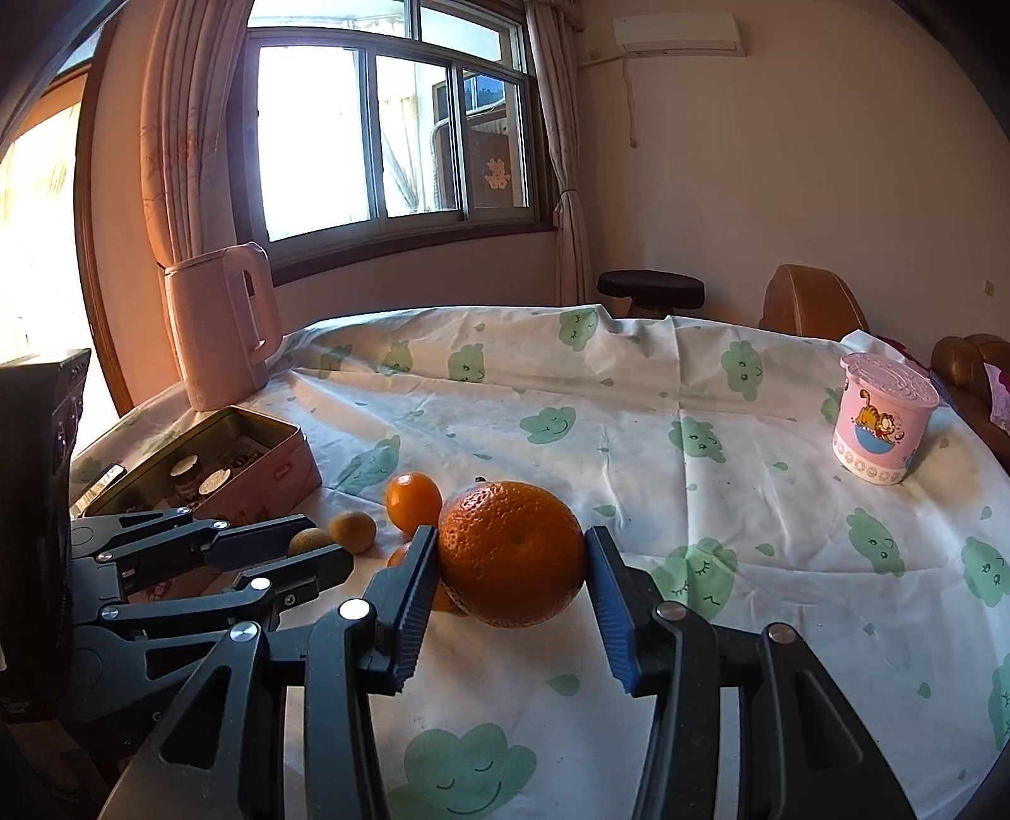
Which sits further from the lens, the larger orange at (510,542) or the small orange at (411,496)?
That would be the small orange.

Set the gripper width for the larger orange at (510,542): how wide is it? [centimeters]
About 4.2 cm.

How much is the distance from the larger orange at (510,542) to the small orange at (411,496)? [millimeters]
My estimate is 128 mm.

